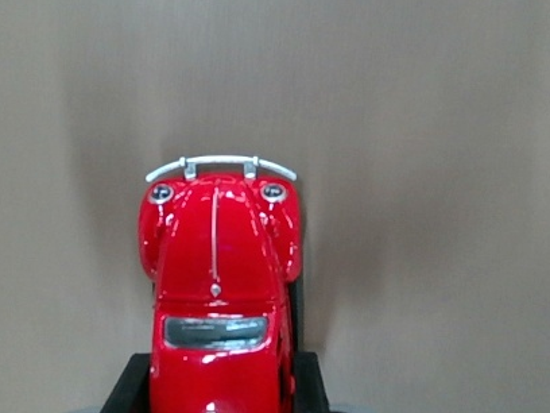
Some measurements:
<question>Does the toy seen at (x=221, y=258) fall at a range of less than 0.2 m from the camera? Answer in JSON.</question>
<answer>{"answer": true}</answer>
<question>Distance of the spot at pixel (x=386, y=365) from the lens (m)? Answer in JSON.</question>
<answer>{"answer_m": 0.169}</answer>
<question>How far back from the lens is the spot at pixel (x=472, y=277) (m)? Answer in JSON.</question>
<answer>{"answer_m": 0.163}</answer>
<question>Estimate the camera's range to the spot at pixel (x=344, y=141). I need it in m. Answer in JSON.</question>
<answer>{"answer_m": 0.155}</answer>
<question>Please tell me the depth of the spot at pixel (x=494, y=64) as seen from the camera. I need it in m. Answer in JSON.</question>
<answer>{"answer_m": 0.151}</answer>
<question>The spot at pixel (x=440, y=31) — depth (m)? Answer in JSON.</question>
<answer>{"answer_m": 0.149}</answer>
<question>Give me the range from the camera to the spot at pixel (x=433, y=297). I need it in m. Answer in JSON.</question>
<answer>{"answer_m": 0.164}</answer>
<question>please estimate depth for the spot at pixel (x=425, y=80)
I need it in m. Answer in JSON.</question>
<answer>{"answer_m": 0.152}</answer>
